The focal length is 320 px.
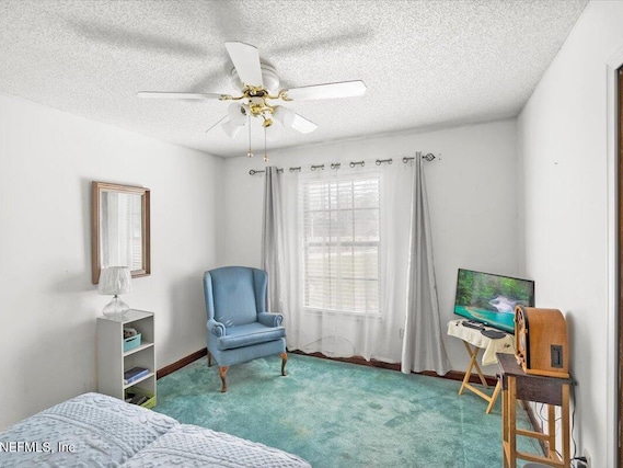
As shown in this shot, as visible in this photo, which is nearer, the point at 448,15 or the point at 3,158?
the point at 448,15

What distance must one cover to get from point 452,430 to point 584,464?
0.95 m

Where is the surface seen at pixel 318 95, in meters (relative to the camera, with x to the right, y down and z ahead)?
(0.03, -0.77, 1.78)

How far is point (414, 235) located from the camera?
318cm

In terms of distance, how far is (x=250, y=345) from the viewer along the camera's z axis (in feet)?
10.1

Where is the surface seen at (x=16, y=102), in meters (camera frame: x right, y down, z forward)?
(-2.10, -0.94, 2.21)

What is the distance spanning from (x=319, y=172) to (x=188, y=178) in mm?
1544

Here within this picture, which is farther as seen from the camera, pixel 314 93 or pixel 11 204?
pixel 11 204

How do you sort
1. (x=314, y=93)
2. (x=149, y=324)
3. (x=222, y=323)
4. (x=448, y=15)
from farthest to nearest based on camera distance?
(x=222, y=323)
(x=149, y=324)
(x=314, y=93)
(x=448, y=15)

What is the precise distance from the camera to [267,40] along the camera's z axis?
64.1 inches

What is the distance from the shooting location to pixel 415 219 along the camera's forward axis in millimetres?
3199

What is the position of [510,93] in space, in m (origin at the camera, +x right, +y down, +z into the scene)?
(1.48, -1.05, 2.40)

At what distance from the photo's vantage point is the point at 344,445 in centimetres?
218

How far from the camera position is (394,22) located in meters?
1.52

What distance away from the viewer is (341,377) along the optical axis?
3.19 metres

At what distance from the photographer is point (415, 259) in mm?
3172

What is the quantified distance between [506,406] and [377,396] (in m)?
1.19

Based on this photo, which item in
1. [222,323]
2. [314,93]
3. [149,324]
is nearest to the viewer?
[314,93]

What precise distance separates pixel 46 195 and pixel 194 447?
7.27 feet

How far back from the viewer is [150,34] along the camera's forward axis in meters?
1.56

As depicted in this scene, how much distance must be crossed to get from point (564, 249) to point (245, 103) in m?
2.05

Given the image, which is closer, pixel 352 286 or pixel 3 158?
pixel 3 158

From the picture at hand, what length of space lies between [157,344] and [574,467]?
338 centimetres
